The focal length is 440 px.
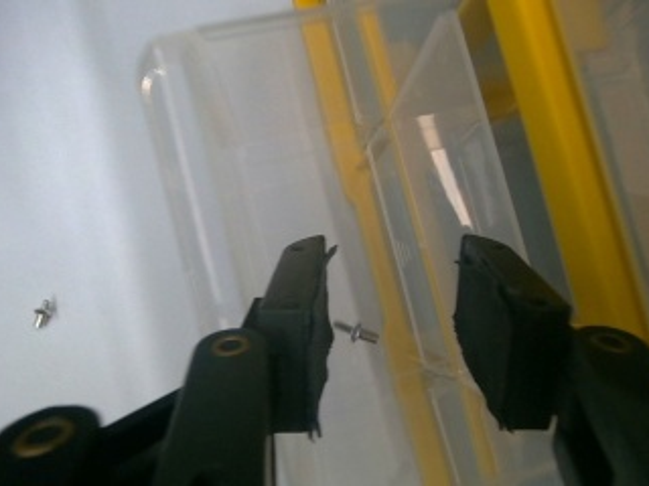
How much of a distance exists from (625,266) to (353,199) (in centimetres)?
21.7

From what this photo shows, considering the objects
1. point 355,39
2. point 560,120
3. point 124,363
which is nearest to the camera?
point 560,120

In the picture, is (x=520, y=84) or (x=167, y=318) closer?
(x=520, y=84)

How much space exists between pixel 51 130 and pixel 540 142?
29.8cm

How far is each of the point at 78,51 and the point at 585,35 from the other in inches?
12.17

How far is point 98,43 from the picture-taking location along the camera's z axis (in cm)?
29.8

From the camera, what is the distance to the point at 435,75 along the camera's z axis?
0.133 m

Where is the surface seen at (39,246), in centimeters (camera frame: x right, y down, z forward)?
(-17.5, 0.2, 28.3)

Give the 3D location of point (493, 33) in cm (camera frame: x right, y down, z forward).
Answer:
(4.5, -5.6, 11.4)

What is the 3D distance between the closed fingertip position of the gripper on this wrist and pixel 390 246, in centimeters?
17.3

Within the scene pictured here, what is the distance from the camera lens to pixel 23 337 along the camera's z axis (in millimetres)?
277

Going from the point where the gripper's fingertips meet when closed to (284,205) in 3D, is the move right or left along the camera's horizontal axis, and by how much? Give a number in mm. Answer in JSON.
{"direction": "left", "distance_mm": 42}

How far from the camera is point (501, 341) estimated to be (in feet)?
0.257

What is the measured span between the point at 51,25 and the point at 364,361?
30.0 centimetres

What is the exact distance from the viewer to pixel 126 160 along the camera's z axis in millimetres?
293

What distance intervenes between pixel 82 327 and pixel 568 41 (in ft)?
0.960

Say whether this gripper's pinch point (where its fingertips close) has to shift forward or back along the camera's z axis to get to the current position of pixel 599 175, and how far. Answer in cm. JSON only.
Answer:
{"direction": "back", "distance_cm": 2.4}

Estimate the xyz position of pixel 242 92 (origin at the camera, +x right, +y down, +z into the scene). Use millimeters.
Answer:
(-55, -103, 304)

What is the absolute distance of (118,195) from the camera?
29.0 cm

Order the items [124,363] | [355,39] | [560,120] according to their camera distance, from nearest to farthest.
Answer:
[560,120]
[355,39]
[124,363]

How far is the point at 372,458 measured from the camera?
288 millimetres

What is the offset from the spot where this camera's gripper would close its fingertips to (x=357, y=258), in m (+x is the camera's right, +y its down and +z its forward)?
(0.007, 0.004, 0.188)

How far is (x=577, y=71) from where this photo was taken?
0.290ft

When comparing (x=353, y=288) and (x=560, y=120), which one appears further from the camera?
(x=353, y=288)

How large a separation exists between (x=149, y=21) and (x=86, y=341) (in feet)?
0.699

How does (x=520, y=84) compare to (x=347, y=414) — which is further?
(x=347, y=414)

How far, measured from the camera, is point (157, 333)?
28.4 centimetres
